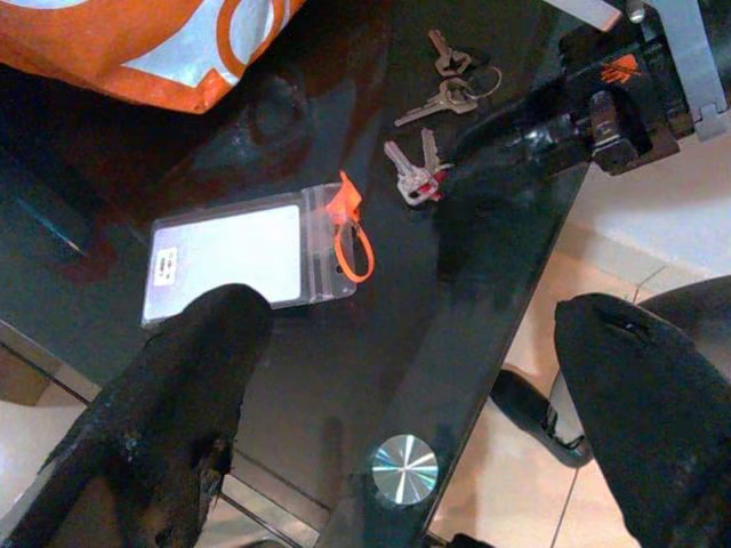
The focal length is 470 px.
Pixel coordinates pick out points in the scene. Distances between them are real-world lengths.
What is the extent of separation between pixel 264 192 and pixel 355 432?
0.146m

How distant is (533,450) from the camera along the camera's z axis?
0.752 meters

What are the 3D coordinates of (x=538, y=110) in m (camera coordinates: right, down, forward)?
(0.076, -0.076, 0.211)

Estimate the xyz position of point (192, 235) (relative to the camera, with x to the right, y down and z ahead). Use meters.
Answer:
(-0.098, -0.022, 0.251)

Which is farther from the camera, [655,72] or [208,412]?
[655,72]

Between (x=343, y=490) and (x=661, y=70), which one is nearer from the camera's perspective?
(x=661, y=70)

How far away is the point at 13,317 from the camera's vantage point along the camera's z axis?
0.815 feet

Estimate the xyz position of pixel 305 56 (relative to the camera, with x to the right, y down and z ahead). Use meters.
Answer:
(-0.046, -0.152, 0.316)

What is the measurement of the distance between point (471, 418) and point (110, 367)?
0.185 meters

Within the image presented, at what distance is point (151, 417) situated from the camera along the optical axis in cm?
6.1

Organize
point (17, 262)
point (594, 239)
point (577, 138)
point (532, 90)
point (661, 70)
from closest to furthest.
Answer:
1. point (661, 70)
2. point (577, 138)
3. point (532, 90)
4. point (17, 262)
5. point (594, 239)

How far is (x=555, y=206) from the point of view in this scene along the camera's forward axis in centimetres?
26.5

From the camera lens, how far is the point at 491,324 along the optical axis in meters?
0.246

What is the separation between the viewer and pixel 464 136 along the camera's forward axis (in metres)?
0.248

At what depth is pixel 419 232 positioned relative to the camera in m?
0.261

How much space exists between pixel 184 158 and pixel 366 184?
0.378 ft

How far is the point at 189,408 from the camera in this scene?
0.068 metres

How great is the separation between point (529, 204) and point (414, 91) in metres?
0.106

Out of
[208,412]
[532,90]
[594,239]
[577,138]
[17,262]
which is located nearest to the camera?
[208,412]

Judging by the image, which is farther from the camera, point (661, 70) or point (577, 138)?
point (577, 138)

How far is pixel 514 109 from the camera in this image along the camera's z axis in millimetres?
221

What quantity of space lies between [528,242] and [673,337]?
18.9cm
